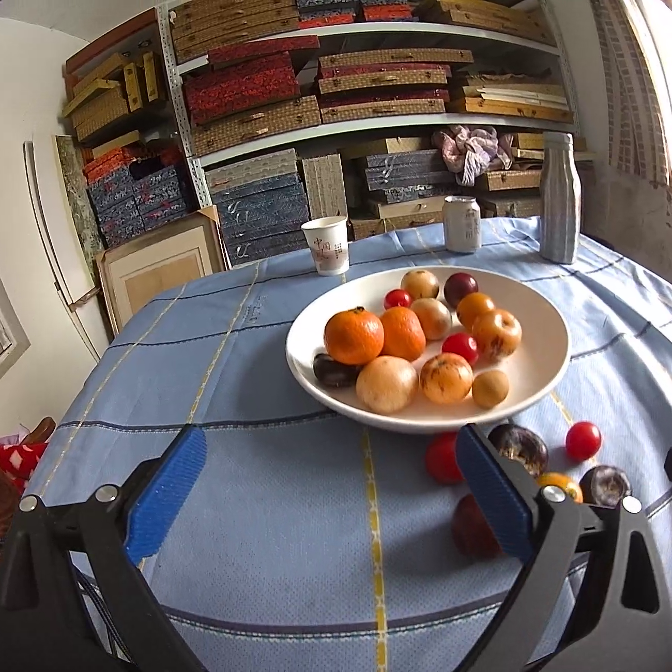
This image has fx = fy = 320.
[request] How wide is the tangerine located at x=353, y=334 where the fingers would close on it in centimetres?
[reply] 4.3 cm
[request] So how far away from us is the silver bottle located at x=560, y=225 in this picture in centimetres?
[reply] 37.5 cm
